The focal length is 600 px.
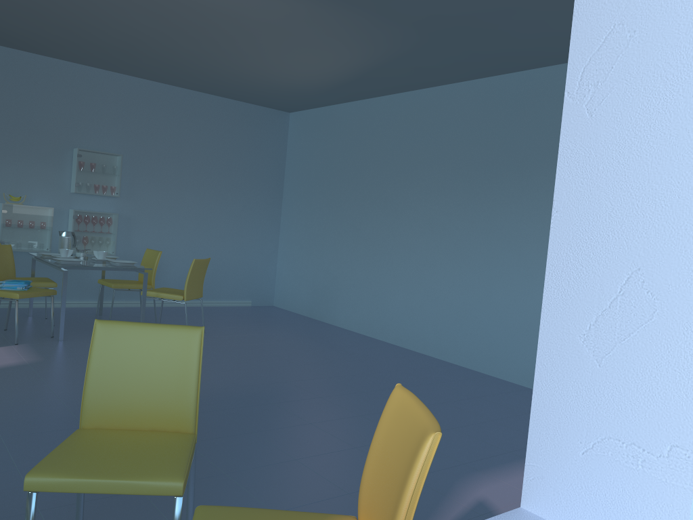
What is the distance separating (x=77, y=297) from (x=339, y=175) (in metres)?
3.09

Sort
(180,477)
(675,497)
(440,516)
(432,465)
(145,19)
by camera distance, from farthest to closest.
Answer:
(145,19), (432,465), (440,516), (180,477), (675,497)

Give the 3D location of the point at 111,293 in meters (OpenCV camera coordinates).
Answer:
(-2.56, 0.36, 6.53)

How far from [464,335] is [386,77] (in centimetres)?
246

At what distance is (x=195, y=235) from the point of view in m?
7.07

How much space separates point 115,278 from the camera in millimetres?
6541

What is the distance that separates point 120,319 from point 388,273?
2.65 m

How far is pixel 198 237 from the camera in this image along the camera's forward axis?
7.10 m

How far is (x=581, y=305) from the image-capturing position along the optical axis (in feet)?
2.39

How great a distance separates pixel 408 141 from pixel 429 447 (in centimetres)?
503

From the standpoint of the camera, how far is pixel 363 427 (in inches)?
128

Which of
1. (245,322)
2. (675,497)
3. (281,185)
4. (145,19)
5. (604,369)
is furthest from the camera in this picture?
(281,185)

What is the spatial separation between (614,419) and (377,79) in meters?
5.31

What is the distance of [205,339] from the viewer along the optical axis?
5242 mm

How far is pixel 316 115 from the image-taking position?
7.23 m

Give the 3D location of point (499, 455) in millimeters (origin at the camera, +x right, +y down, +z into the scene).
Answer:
(768, 983, 3021)

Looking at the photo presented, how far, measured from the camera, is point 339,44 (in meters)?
4.69

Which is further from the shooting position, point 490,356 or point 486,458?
point 490,356

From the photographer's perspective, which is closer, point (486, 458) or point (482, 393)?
point (486, 458)

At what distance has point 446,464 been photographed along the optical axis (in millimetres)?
2836

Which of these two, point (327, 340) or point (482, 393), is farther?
point (327, 340)

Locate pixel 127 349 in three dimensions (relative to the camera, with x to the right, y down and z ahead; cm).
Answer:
(-70, 28, 191)

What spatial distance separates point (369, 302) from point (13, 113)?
3.94 meters
